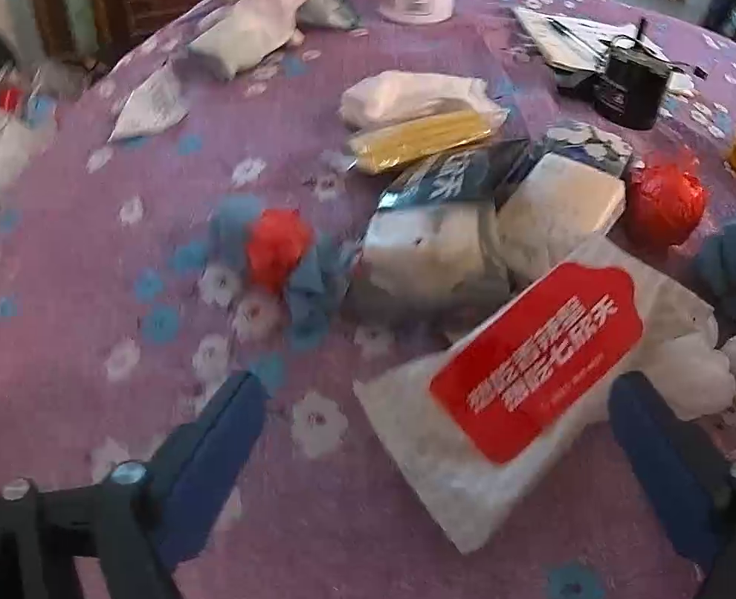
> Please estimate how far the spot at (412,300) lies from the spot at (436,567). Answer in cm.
About 10.3 cm
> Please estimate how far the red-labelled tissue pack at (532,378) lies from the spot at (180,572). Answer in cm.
About 14.7 cm
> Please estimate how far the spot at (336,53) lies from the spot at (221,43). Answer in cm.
About 11.1 cm
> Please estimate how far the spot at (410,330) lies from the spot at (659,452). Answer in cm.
About 13.2 cm
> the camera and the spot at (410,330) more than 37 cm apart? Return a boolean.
False
